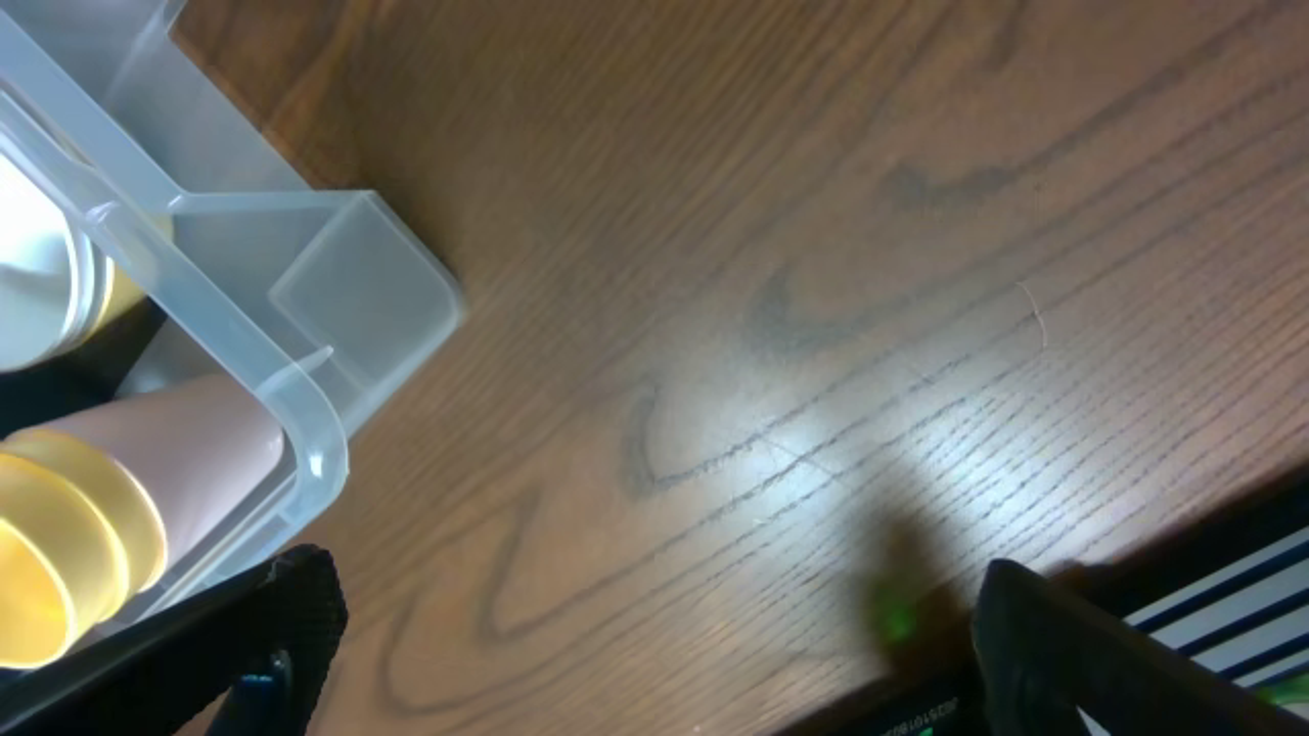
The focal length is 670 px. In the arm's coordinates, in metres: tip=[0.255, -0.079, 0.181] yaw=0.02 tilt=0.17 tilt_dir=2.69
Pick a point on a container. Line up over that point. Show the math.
Container: pixel (307, 295)
Going straight down, the gripper lands at: (720, 290)
Offset right in the picture ≈ -0.188 m
Offset up in the picture ≈ -0.010 m
Picture right, in the arm's axes = (cos(yaw), sin(yaw)) = (cos(0.02), sin(0.02)) = (1.000, 0.020)
Picture up, in the arm's axes = (-sin(yaw), cos(yaw)) = (-0.020, 1.000)
Move = offset right × picture right + offset up × picture up = -0.188 × (1.000, 0.020) + (-0.010) × (-0.020, 1.000) = (-0.188, -0.014) m
New position = tip + move = (0.255, -0.079) + (-0.188, -0.014) = (0.067, -0.093) m
Length of the move = √((-0.188)² + (-0.014)²) = 0.189 m
Lined up before moving (within 0.02 m)? 0.189 ≥ 0.02, so no
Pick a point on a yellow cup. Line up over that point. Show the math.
Yellow cup: pixel (84, 544)
Going straight down, the gripper lands at: (720, 290)
Offset right in the picture ≈ -0.196 m
Offset up in the picture ≈ -0.064 m
Picture right, in the arm's axes = (cos(yaw), sin(yaw)) = (cos(0.02), sin(0.02)) = (1.000, 0.020)
Picture up, in the arm's axes = (-sin(yaw), cos(yaw)) = (-0.020, 1.000)
Move = offset right × picture right + offset up × picture up = -0.196 × (1.000, 0.020) + (-0.064) × (-0.020, 1.000) = (-0.195, -0.068) m
New position = tip + move = (0.255, -0.079) + (-0.195, -0.068) = (0.060, -0.147) m
Length of the move = √((-0.195)² + (-0.068)²) = 0.207 m
Lined up before moving (within 0.02 m)? 0.207 ≥ 0.02, so no
